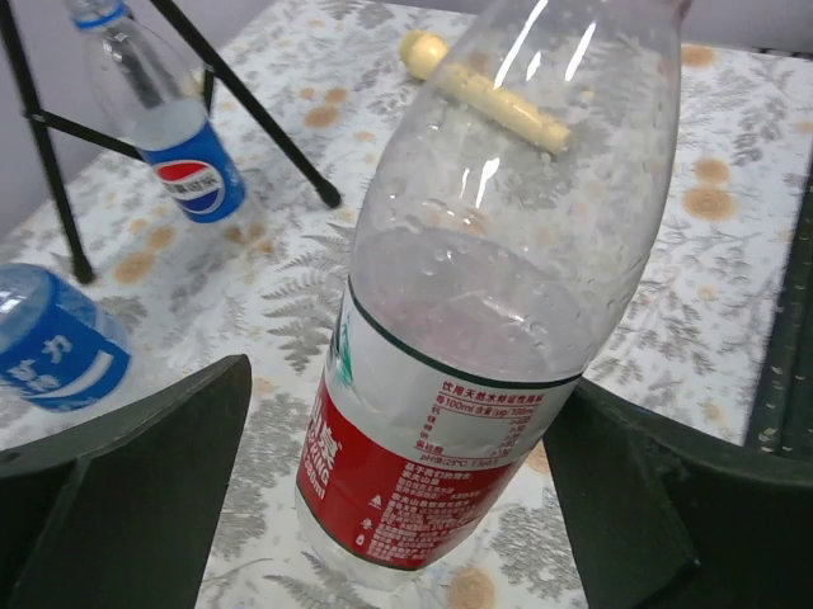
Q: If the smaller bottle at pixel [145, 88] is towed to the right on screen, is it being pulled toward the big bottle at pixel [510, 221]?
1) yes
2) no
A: 1) yes
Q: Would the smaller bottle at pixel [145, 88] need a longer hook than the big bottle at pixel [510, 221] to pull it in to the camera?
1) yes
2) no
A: 1) yes
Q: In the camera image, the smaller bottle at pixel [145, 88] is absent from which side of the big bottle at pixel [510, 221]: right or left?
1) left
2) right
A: 2) right
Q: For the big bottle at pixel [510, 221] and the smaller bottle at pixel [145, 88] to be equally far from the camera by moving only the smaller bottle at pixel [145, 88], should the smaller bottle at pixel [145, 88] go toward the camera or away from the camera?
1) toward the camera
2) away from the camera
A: 1) toward the camera
